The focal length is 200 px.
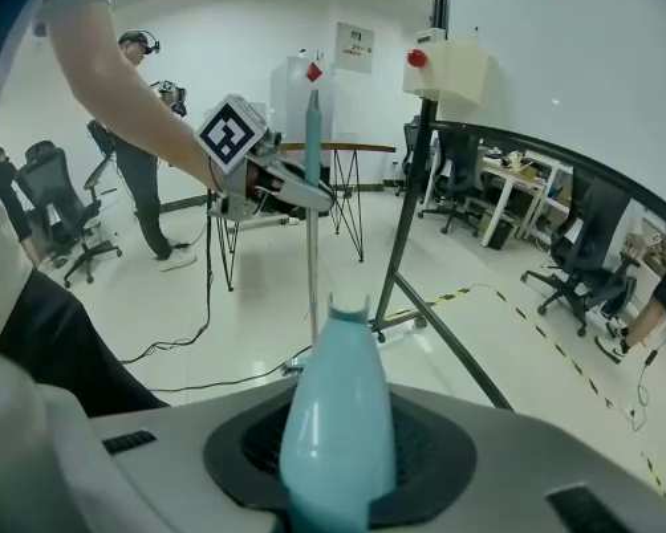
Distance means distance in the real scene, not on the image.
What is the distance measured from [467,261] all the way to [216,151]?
5.735 ft

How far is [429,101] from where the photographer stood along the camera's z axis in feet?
1.129

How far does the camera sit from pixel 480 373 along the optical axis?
34.2 centimetres

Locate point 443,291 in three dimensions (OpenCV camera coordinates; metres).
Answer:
(0.701, 0.150, 1.158)

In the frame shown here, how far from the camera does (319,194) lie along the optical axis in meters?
0.262

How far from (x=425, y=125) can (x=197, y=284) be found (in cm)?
139.3

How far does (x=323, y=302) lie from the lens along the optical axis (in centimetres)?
106.8

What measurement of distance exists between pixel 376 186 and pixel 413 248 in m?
1.772

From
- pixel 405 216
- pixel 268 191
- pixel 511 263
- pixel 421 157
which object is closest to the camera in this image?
pixel 268 191

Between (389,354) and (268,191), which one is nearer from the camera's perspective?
(268,191)

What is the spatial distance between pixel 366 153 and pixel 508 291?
8.242ft

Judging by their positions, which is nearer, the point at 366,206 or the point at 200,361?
the point at 200,361

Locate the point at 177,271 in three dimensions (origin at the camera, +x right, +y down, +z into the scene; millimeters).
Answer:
(-1123, 19, 1251)

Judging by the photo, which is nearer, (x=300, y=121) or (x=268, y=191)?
(x=268, y=191)

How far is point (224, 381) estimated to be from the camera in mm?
693

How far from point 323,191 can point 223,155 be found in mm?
134

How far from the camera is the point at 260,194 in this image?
0.266 meters

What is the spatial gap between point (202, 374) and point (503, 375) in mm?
1357

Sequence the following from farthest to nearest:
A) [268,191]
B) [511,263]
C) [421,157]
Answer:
[511,263]
[421,157]
[268,191]

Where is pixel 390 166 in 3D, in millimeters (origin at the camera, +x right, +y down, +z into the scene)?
(895, -1595, 2938)

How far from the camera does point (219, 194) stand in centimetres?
24.1

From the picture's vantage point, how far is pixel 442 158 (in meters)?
1.730

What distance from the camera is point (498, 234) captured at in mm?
1584
